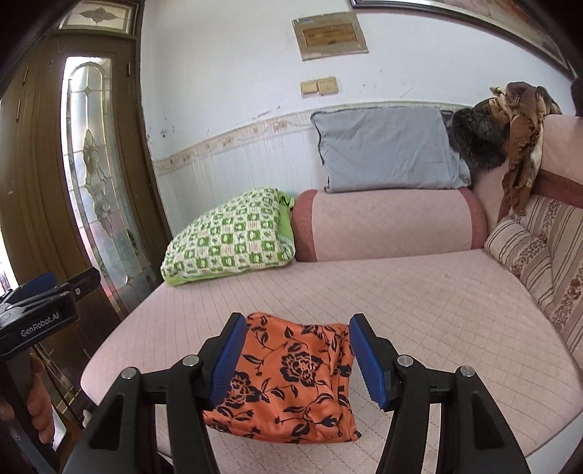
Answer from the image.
Query: Tell me: pixel column 212, row 151 or pixel column 251, row 77, which is nearer the camera?
Result: Pixel column 251, row 77.
Query: Which is nearer in depth, pixel column 324, row 150 or pixel column 218, row 160?
Result: Pixel column 324, row 150.
Query: Compute the depth of pixel column 288, row 82 in camera coordinates.
Result: 0.840 m.
